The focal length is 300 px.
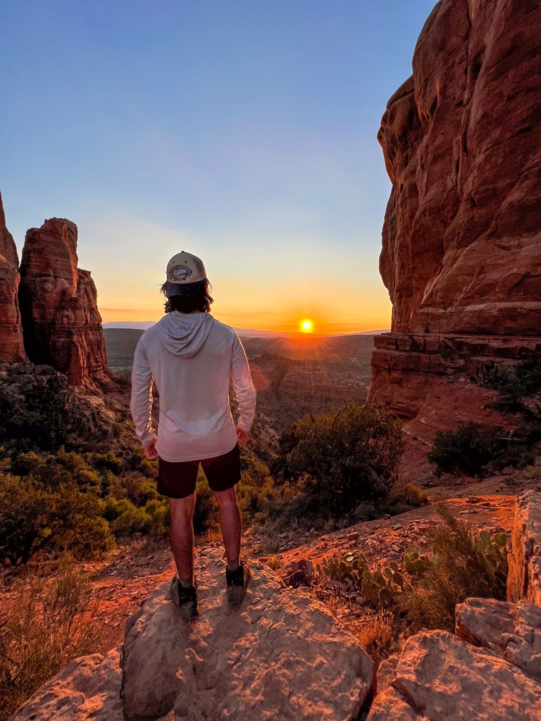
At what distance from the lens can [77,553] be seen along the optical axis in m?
6.46

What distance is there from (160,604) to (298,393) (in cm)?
4269

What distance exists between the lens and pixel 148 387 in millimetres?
2133

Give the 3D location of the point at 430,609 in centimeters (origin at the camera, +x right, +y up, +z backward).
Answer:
(119, -185, -224)

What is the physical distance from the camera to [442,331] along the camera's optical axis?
14.5 meters

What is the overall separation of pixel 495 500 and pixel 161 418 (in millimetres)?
6653

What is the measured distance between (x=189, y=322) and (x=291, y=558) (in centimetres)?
463

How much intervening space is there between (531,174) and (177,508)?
17.9 meters

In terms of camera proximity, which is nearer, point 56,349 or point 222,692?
point 222,692

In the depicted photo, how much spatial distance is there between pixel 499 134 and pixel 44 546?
857 inches

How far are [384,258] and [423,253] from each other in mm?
7966

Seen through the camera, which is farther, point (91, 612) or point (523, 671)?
point (91, 612)

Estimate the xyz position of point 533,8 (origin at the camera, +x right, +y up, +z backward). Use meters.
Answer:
(10.89, 14.56, -12.48)

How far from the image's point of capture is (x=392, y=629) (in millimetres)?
2393

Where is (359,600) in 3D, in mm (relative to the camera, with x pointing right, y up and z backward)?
(858, -2309, -2902)

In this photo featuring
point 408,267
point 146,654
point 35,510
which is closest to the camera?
point 146,654

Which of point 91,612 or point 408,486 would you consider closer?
point 91,612

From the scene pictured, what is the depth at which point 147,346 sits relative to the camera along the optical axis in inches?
78.6

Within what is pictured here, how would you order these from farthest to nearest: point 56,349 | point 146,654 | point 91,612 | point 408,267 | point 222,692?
point 56,349 → point 408,267 → point 91,612 → point 146,654 → point 222,692

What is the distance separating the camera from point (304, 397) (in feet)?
140

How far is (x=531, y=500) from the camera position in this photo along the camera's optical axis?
2658mm

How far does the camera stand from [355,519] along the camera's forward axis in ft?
20.8

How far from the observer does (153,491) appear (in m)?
13.4
